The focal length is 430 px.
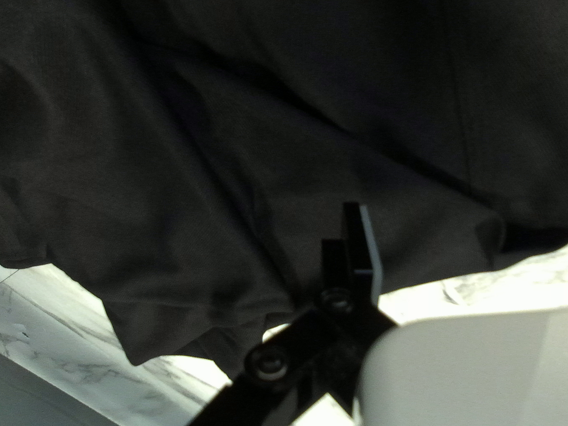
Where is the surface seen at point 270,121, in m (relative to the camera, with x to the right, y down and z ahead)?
(-0.005, -0.033, 0.154)

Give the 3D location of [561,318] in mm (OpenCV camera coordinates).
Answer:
(50, 19, 74)

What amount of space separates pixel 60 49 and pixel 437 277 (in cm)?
16.0

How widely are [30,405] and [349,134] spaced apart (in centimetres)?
50.5

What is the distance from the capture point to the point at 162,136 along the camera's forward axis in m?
0.155

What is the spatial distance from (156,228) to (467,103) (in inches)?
5.45

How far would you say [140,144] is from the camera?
16.3 cm

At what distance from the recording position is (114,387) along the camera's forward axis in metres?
0.426

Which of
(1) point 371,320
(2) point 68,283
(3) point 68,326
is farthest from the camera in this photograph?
(3) point 68,326

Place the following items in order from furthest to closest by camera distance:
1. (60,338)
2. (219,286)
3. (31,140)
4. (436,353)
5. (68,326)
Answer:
1. (60,338)
2. (68,326)
3. (219,286)
4. (31,140)
5. (436,353)

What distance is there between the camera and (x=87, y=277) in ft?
0.769

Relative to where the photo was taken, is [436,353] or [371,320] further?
[371,320]

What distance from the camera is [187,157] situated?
16.0 centimetres

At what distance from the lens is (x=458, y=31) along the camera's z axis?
0.392 ft

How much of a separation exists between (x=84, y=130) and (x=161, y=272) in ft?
0.267

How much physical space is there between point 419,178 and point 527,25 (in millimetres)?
57

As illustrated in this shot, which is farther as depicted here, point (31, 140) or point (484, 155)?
point (31, 140)

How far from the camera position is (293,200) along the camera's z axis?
175 mm

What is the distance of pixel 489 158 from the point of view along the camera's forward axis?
0.462ft

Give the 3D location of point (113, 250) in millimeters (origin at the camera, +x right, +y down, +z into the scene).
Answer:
(-85, 19, 217)

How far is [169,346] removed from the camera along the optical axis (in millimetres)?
253

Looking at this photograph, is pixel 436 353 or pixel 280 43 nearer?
pixel 436 353

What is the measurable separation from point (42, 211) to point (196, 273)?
3.29 inches
